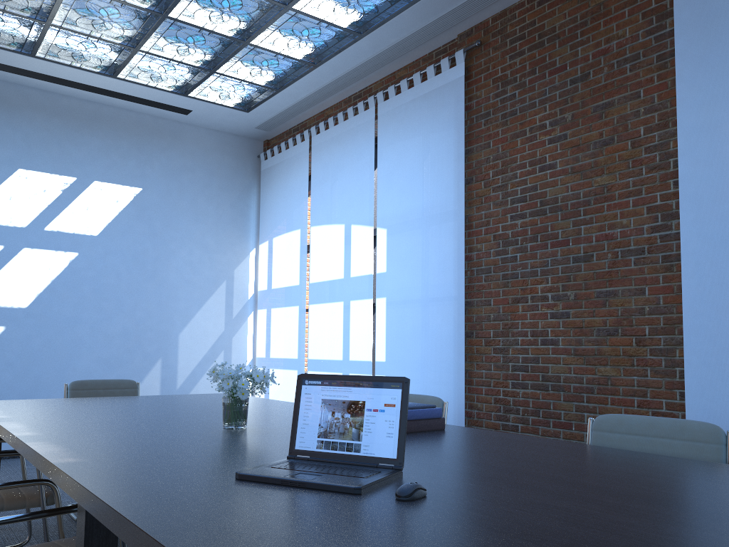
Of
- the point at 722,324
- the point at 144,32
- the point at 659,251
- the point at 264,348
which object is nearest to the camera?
the point at 722,324

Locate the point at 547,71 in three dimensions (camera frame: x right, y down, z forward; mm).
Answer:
(1399, -1739, 4833)

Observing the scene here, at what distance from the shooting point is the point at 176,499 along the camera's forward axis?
4.90ft

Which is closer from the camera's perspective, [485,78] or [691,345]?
[691,345]

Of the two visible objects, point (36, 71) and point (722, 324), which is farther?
point (36, 71)

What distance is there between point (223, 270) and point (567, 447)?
6374mm

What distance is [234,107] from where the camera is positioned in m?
7.45

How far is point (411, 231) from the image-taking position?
5881 millimetres

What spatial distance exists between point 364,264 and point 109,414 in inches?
138

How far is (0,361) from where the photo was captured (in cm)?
659

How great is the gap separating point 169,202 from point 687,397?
20.2 ft

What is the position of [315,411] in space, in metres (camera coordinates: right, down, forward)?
(-0.15, 0.35, 1.97)

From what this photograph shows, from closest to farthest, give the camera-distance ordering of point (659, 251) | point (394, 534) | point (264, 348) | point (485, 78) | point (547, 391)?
1. point (394, 534)
2. point (659, 251)
3. point (547, 391)
4. point (485, 78)
5. point (264, 348)

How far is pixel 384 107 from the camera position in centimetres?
633

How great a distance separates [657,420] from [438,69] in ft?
14.2

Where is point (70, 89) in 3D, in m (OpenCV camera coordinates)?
(-3.24, -2.31, 6.95)

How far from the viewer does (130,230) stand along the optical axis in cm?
747

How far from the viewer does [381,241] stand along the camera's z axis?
20.5ft

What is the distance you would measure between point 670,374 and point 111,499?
3.50 metres

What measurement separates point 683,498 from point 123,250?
22.8 feet

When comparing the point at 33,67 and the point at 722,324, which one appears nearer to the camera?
the point at 722,324

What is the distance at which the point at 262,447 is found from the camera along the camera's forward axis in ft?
7.56

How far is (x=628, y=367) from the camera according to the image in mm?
4154
